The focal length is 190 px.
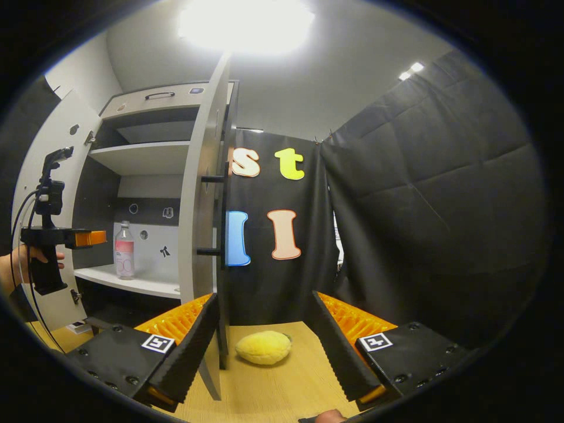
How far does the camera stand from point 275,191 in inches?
42.80

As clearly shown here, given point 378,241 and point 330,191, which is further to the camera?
point 330,191

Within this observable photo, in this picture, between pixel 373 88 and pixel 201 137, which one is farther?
pixel 373 88

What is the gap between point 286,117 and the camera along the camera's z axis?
1750 mm

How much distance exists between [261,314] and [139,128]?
115.4 cm

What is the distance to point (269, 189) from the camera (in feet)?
3.55

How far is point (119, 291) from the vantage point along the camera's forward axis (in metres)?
0.51

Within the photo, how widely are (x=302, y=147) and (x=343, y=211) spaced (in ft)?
2.06

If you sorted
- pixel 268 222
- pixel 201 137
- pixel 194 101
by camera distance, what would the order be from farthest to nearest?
pixel 268 222
pixel 194 101
pixel 201 137

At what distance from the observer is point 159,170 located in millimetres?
605

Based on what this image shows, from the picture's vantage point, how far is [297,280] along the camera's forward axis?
0.96 meters

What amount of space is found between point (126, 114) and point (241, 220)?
745 mm

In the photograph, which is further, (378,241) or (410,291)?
(378,241)

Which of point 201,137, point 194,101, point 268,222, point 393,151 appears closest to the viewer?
point 201,137

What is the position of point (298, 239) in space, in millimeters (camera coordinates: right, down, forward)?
(92, 176, 1036)

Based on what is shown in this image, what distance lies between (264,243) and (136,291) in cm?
69.0

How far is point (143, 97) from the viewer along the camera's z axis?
0.41m

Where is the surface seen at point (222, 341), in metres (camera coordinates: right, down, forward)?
(-0.135, 0.358, 0.337)

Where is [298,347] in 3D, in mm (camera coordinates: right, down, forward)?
(82, 587, 542)

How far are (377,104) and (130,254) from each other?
132.5 centimetres

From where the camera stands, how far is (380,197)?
0.79 m

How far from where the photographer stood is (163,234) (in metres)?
0.63

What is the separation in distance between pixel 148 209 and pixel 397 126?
1178 mm
